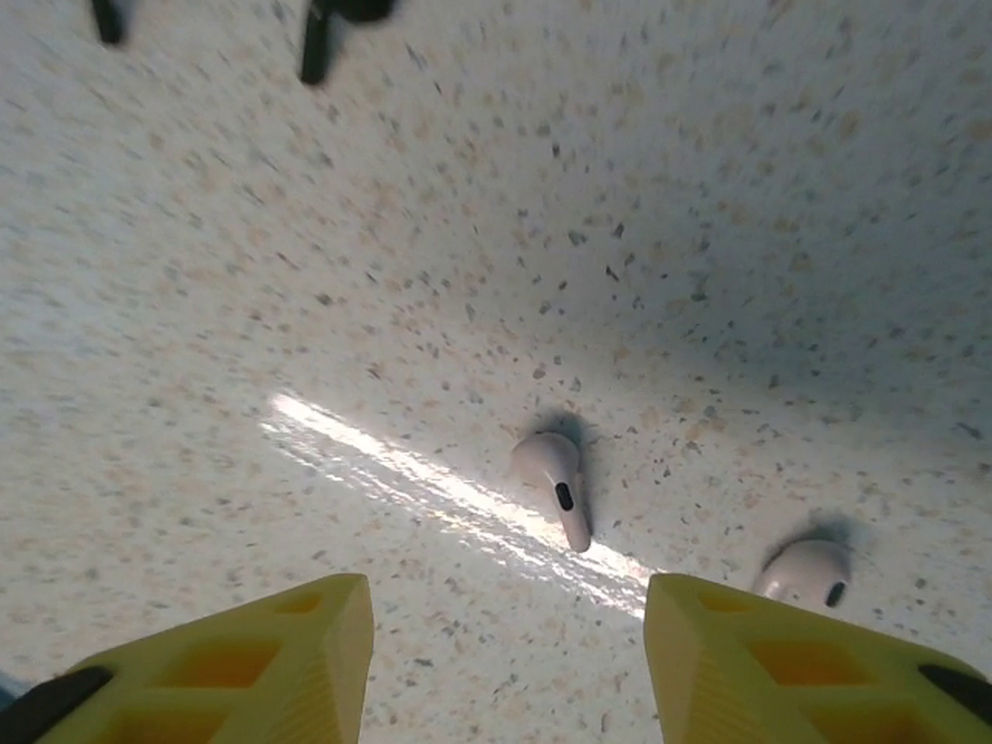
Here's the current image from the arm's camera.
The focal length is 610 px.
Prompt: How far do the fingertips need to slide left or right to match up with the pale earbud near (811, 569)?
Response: 69 millimeters to the right

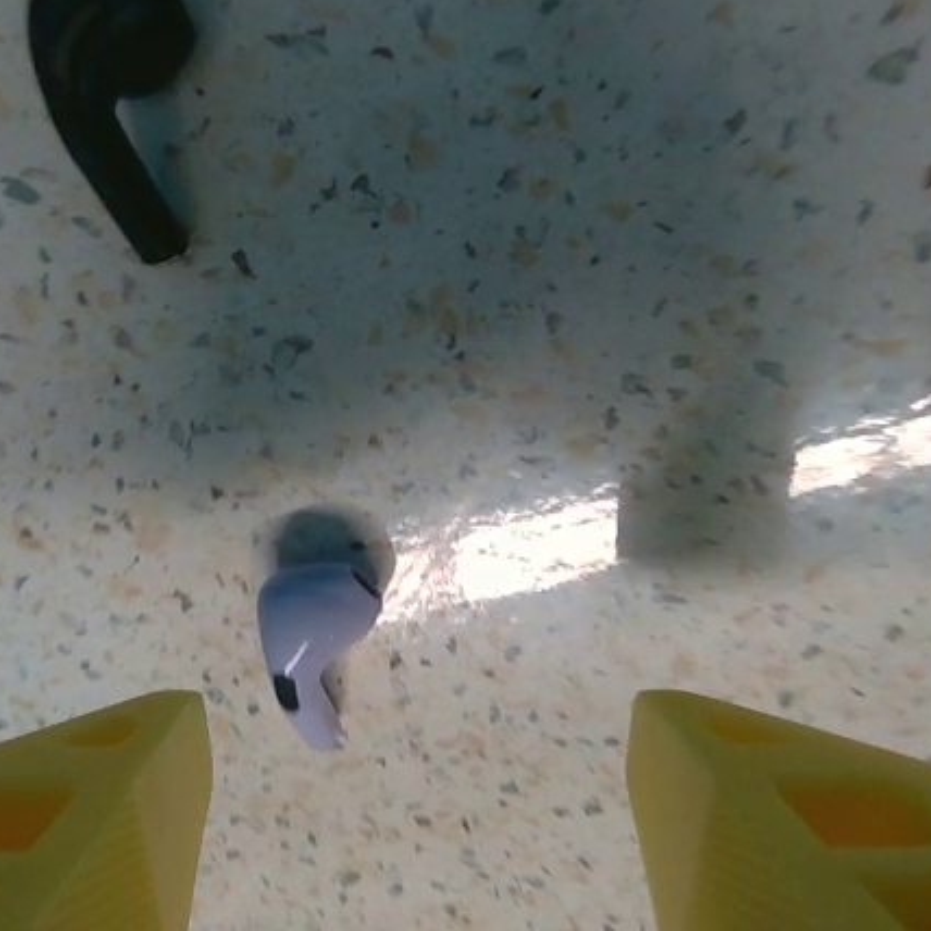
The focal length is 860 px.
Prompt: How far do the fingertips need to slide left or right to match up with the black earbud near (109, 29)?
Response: 31 millimeters to the left

